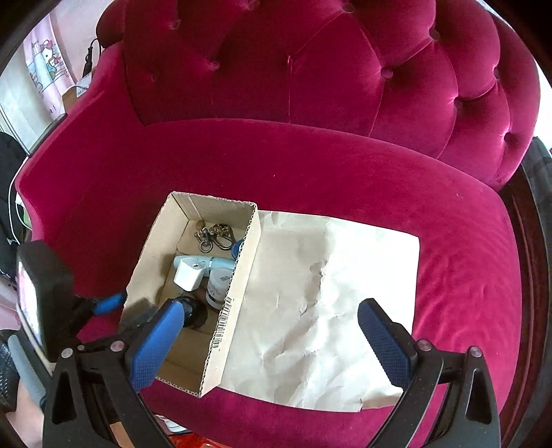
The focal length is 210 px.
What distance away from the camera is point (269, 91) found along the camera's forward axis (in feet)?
1.181

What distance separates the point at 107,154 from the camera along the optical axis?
410 mm

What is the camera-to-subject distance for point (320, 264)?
0.264 metres

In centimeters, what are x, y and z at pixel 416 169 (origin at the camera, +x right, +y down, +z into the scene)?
(28.0, -13.6, 32.5)

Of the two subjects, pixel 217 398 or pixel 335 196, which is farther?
pixel 335 196

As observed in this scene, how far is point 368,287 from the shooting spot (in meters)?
0.247

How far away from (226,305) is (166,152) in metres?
0.365

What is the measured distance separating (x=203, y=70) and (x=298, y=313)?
1.670ft

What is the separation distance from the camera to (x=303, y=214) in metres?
0.287

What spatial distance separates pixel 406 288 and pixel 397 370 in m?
0.221

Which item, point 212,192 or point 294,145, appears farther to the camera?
point 294,145

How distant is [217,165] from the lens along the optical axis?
1.148ft

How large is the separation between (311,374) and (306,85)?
18.67 inches

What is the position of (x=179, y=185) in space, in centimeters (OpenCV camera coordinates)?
(-16.2, -9.4, 33.7)

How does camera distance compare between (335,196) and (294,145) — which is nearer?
(335,196)

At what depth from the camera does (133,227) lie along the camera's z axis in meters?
0.307

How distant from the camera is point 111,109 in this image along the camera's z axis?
14.45 inches

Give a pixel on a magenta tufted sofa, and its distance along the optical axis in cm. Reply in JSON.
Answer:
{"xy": [311, 165], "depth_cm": 33.5}
